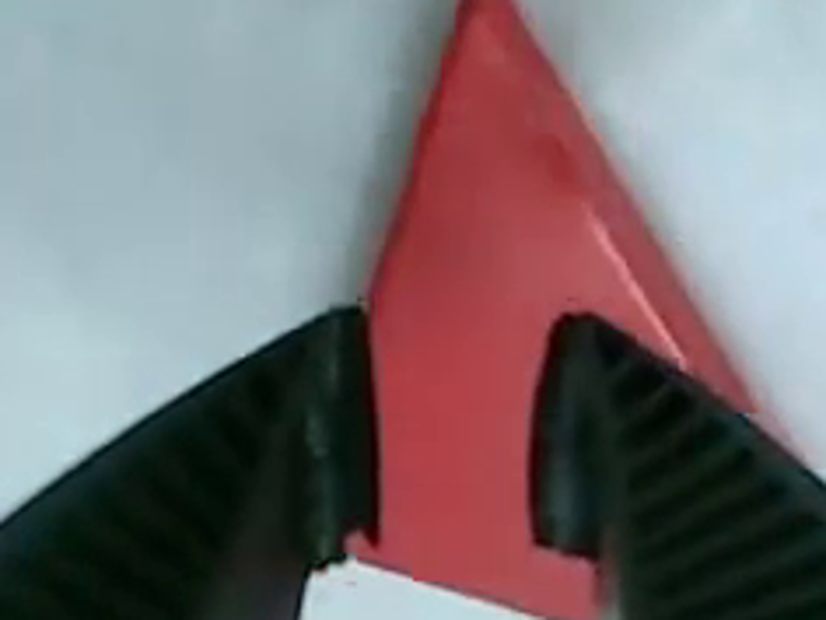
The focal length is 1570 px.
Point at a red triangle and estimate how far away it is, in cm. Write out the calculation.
Location: (505, 169)
Opposite edges: (384, 253), (734, 365)
Span in pixels = sqrt((734 - 384)**2 + (365 - 253)**2) = 367 px
Physical span ~ 3.4 cm
Distance = focal length * physical span / span in pixels = 1570 * 3.4 / 367 = 14.5 cm
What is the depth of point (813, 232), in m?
0.139
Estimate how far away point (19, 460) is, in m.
0.174
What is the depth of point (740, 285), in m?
0.143
